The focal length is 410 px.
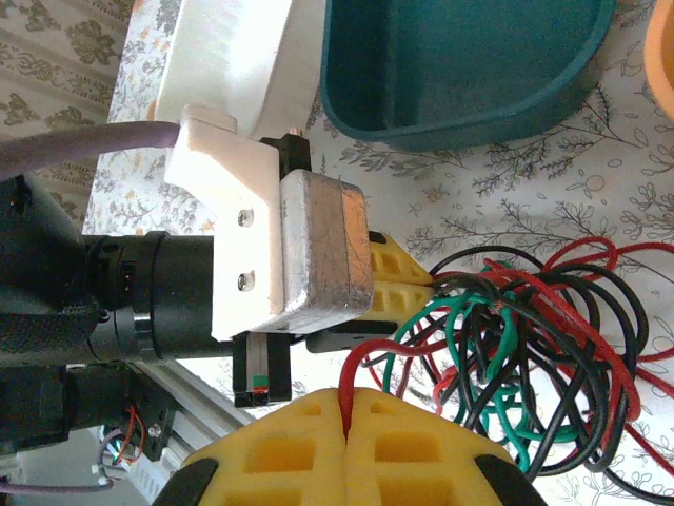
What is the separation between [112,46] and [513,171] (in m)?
0.711

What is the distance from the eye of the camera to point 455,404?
253 mm

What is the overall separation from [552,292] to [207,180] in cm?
14.1

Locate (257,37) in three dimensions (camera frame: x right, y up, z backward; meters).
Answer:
(-0.085, 0.221, -0.419)

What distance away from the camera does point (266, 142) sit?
0.120 metres

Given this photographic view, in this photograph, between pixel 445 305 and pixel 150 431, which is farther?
pixel 150 431

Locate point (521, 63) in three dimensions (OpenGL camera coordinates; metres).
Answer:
(0.114, 0.118, -0.254)

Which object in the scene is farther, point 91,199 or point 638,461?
point 91,199

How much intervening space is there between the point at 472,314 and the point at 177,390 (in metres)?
0.358

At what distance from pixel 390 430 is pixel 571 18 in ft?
0.888

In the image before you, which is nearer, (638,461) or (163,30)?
(638,461)

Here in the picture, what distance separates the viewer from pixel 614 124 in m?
0.223

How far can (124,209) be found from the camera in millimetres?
555

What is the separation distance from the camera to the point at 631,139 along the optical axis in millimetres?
218

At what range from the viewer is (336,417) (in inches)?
2.98

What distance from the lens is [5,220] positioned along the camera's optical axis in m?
0.102

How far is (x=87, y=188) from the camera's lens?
2.286ft
